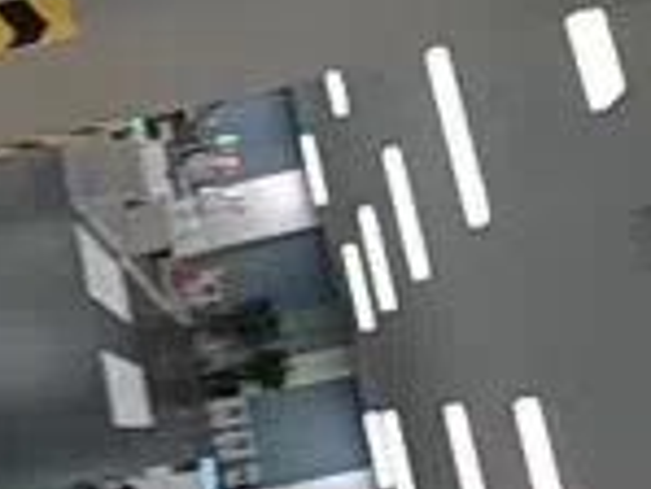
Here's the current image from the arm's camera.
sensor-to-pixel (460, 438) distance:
8.55 meters.
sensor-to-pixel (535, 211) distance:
5.58 meters.
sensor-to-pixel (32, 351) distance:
4.59 meters.
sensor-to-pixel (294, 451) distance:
12.63 meters.
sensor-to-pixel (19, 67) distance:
2.32 meters.
